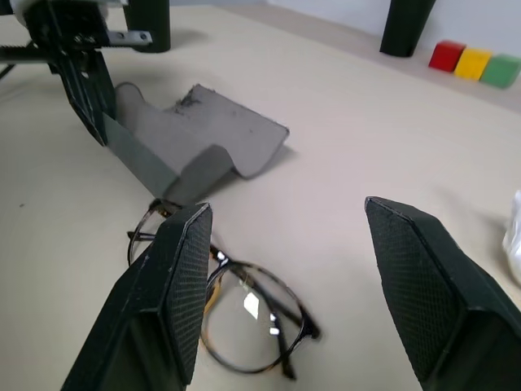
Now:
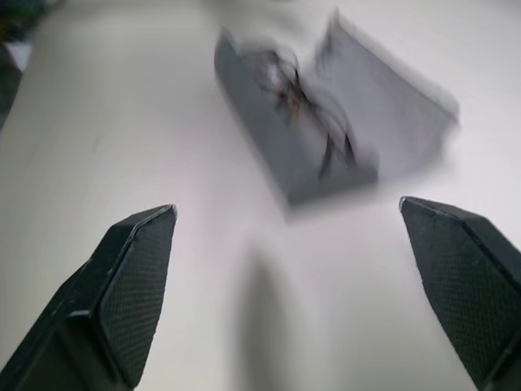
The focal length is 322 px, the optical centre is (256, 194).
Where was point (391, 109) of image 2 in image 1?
[249, 134]
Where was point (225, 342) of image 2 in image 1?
hidden
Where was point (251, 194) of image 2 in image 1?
hidden
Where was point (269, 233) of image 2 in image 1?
hidden
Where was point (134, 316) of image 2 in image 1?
on the gripper
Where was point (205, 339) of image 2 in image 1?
hidden
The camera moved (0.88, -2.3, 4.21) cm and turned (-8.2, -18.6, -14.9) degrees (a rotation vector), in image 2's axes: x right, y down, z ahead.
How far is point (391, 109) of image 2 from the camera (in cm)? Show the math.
Same point in image 1: (249, 134)
Lens distortion: small
Corrected for the turn = (249, 134) rotated by (8.2, 18.6, 14.9) degrees = (382, 95)
Disparity in y = 95 - 109 = -14 px
Pixels from centre = 95 - 194 = -99 px
Depth = (focal length * move down - pixels from centre * move ahead) / disparity = (322 * (-2.3) - (-99) * 4.21) / (-14) = (-740.6 - (-416.79)) / (-14) = -323.81 / (-14) = 23.1 cm
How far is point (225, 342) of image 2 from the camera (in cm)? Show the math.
Same point in image 1: hidden, so can't triangulate
Depth ~ 13.0 cm
